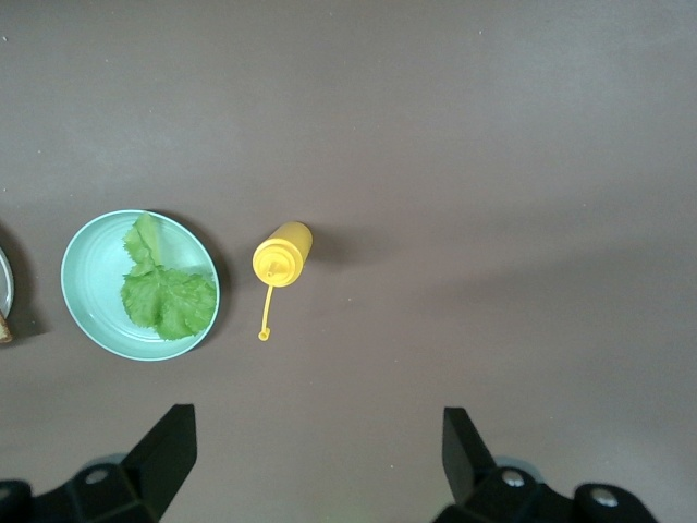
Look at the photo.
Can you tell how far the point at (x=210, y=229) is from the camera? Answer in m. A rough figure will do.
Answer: 0.54
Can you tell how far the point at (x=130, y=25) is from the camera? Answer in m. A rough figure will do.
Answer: 0.48
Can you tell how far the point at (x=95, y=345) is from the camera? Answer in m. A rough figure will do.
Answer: 0.58
